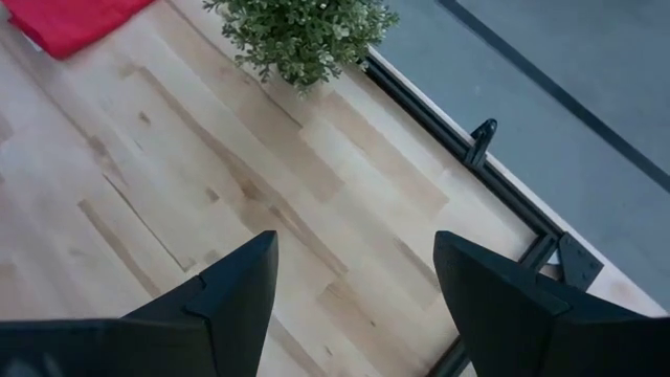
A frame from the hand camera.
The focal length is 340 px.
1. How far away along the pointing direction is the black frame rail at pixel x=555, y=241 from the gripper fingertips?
11.5 in
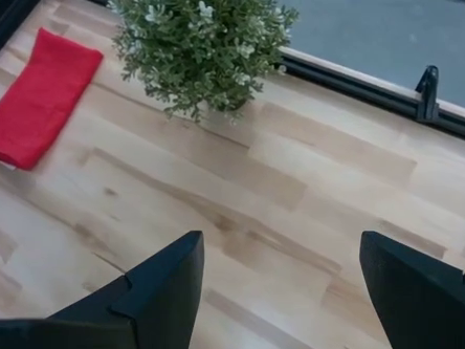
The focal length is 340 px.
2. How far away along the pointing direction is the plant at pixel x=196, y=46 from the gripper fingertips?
10.5 in
